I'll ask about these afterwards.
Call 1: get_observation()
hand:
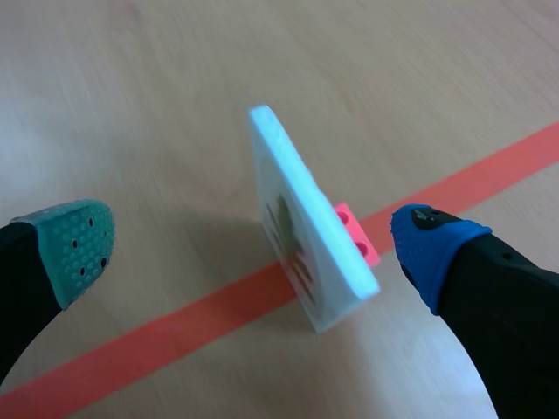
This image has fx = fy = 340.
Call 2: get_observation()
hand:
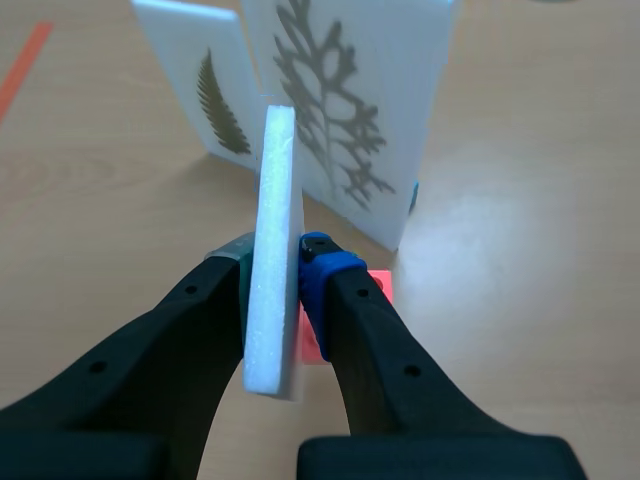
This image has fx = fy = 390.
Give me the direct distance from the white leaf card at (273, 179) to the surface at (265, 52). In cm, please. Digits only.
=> 10.7
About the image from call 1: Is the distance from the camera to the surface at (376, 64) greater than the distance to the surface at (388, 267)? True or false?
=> True.
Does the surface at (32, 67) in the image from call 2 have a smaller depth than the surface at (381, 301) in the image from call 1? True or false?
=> False.
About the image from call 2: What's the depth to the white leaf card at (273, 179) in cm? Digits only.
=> 9.4
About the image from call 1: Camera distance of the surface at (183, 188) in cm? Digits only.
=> 18.7
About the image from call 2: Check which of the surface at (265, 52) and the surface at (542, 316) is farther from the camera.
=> surface at (542, 316)
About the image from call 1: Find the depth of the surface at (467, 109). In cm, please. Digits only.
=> 20.6
